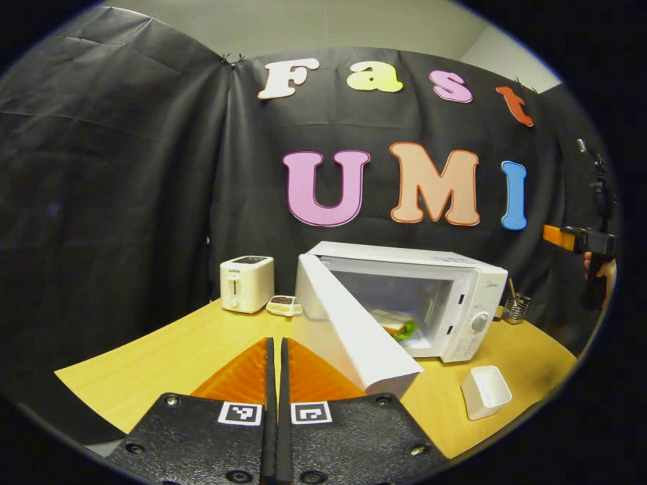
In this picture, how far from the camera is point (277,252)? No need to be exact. ~86 centimetres
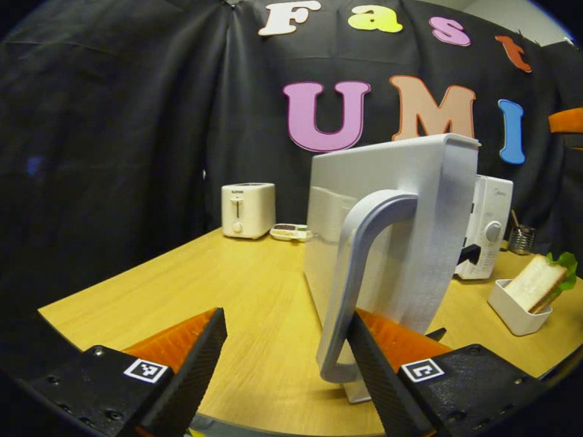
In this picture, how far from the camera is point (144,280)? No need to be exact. ~37 centimetres
